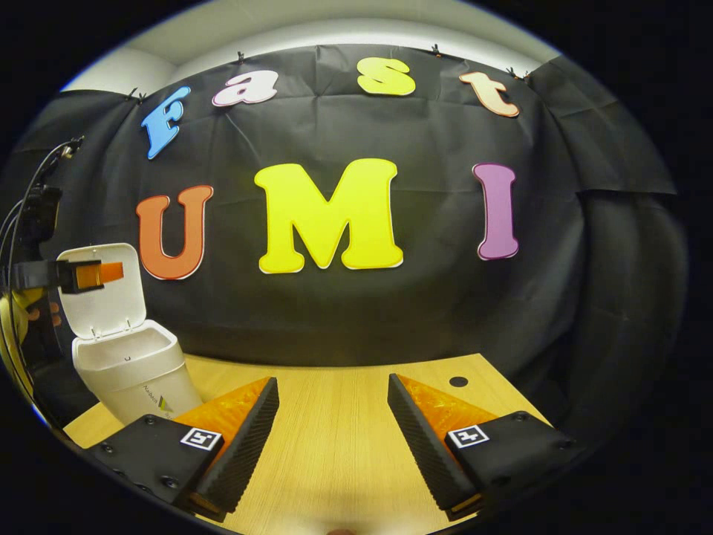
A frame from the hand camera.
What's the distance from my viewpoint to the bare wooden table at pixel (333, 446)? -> 39.3 cm
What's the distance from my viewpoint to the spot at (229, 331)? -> 64.9 cm
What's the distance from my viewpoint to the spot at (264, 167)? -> 58.1 cm
